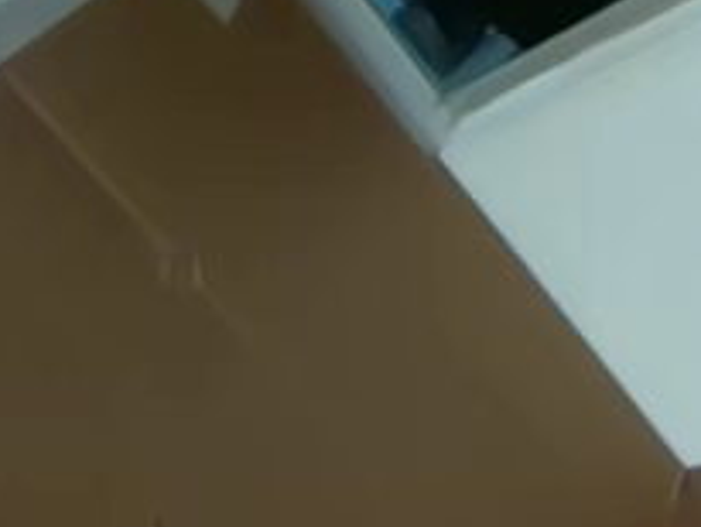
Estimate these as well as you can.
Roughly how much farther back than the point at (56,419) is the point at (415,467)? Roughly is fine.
around 5 inches
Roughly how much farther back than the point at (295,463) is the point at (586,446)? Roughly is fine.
around 6 inches
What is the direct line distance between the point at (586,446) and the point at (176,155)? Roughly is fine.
around 16 inches
